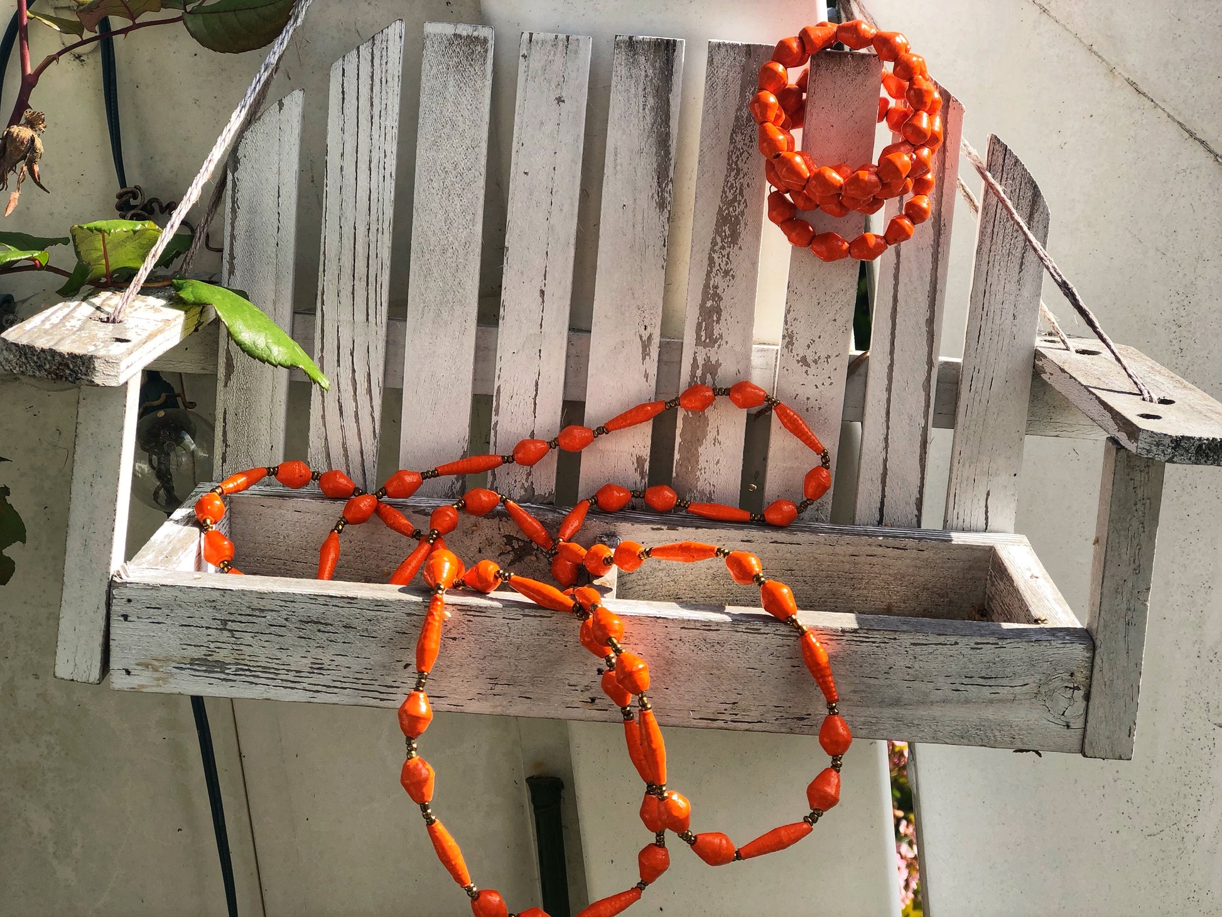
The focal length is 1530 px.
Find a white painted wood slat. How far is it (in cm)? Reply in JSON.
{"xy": [446, 246], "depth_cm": 69.6}
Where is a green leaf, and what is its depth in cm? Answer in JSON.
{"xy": [249, 326], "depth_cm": 62.2}
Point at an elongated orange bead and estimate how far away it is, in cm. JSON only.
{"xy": [776, 840], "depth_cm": 60.6}
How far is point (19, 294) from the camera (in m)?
0.77
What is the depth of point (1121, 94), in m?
0.75
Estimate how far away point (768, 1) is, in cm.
69.9
